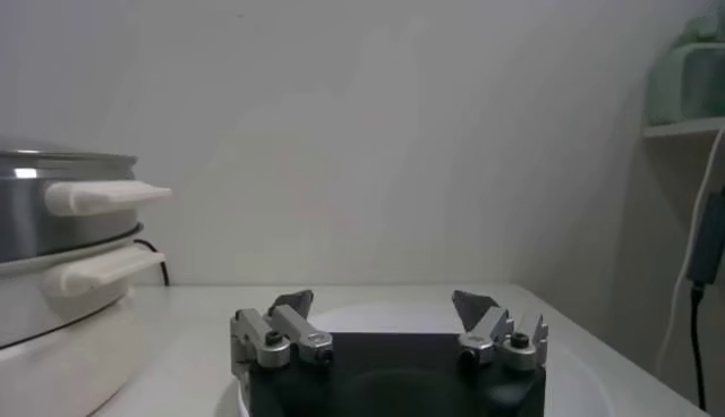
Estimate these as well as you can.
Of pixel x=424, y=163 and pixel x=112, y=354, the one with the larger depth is pixel x=424, y=163.
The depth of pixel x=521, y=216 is six hundred seventy-seven millimetres.
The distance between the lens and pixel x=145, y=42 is six hundred eight millimetres.
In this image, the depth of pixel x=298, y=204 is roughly six hundred fifty-five millimetres.
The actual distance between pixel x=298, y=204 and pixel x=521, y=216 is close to four hundred millimetres.
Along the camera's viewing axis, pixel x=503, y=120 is six hundred fifty-one millimetres out.
